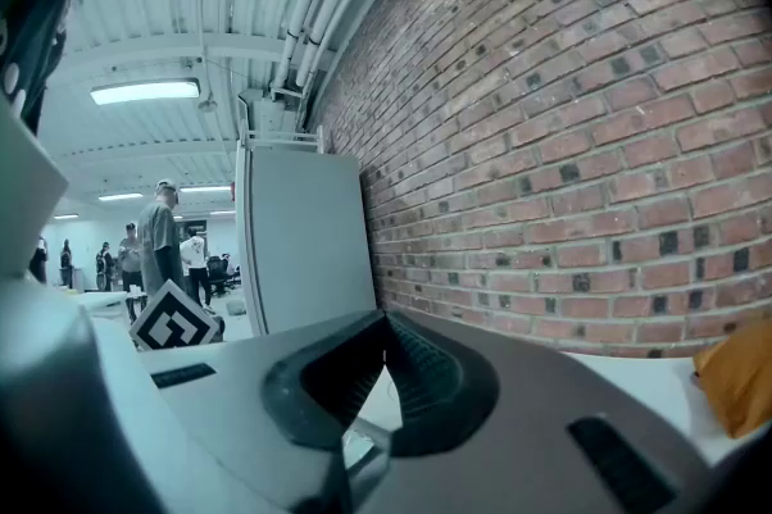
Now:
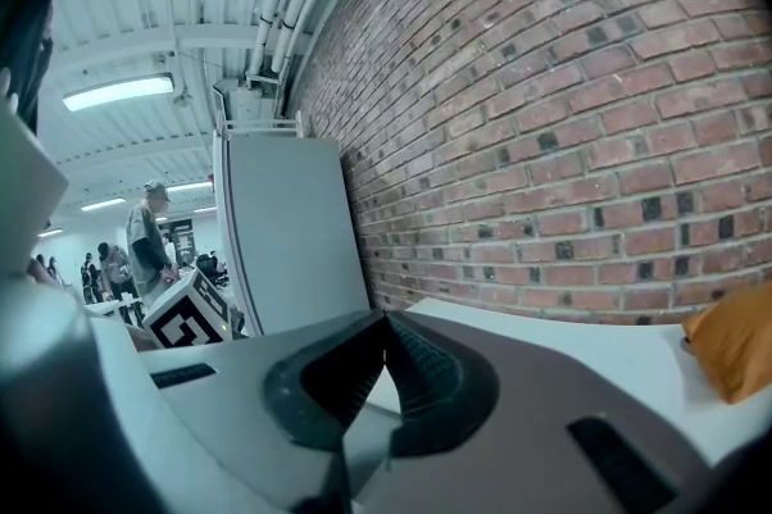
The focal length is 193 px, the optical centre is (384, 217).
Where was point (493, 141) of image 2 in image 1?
[515, 170]
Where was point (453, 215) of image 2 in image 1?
[471, 241]
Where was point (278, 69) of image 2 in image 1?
[302, 84]
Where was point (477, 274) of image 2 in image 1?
[492, 302]
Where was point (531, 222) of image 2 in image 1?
[550, 253]
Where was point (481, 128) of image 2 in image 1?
[504, 156]
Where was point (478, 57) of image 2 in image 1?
[503, 84]
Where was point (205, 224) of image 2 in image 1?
[220, 227]
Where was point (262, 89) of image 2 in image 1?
[285, 101]
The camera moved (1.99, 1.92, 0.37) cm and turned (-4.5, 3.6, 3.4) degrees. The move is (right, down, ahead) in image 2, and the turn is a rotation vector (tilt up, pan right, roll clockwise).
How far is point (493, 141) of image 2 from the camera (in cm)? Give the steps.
In image 1: (515, 170)
Lens distortion: too large to triangulate
Estimated depth ≈ 41.5 cm
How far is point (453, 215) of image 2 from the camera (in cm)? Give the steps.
In image 1: (471, 241)
Lens distortion: small
With the camera's turn undone = (471, 241) rotated by (4.5, -3.6, -3.4) degrees = (457, 221)
Disparity in y = 221 - 215 = 6 px, too small to triangulate
Estimated depth ≈ 54.4 cm
